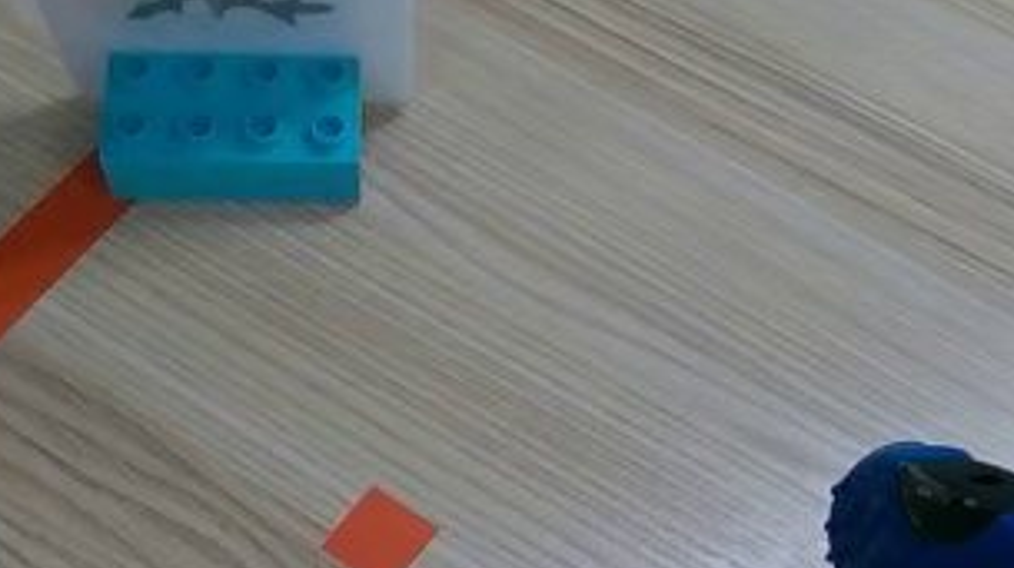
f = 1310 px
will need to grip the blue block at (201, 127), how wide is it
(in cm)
Approx. 3.8cm

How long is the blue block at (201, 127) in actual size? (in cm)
Approx. 6.5cm

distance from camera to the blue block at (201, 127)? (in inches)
Approx. 13.1in

